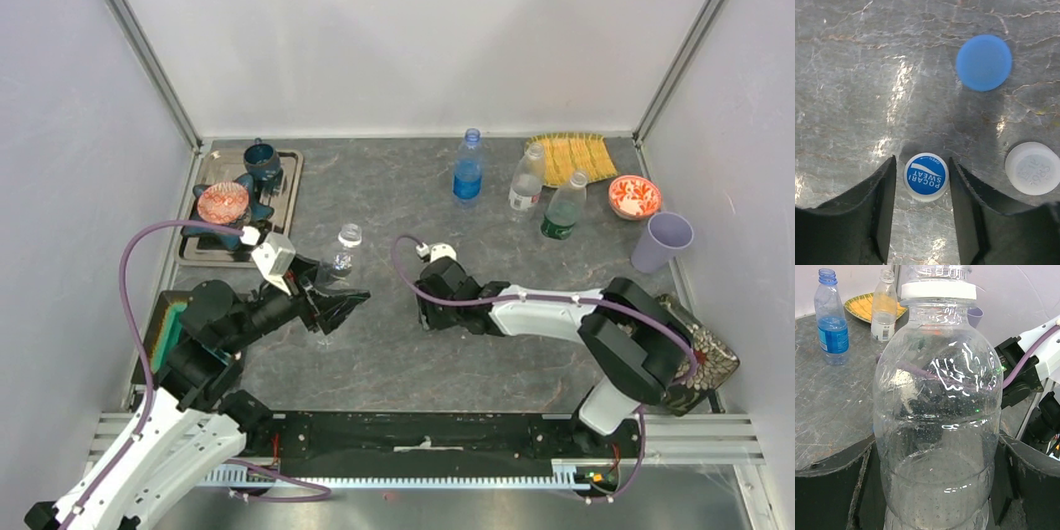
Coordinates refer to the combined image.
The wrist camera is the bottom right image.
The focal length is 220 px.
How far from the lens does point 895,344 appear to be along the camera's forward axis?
0.089m

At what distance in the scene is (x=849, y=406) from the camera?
0.502 metres

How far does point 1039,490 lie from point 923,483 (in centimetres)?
4.2

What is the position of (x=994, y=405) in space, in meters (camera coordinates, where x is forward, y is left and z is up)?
(0.087, -0.027, -0.004)

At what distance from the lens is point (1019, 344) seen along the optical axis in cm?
29.9

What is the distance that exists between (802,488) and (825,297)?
0.490 metres

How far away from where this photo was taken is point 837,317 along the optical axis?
0.478 m

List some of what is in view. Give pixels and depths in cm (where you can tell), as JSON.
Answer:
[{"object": "very short clear bottle", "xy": [938, 414]}, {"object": "blue-labelled bottle", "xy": [830, 320], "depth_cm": 47.6}]

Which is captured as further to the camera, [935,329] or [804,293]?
[804,293]

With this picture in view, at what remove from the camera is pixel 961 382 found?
0.078 metres

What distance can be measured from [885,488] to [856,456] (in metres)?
0.023

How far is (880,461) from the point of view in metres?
0.104

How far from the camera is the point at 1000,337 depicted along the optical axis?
803 mm

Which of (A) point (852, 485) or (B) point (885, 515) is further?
(B) point (885, 515)

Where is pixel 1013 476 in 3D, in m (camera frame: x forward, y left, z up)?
(0.086, -0.036, -0.033)

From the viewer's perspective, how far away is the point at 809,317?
0.679 m

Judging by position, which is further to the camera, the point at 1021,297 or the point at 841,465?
the point at 1021,297

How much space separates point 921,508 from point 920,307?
0.081 meters
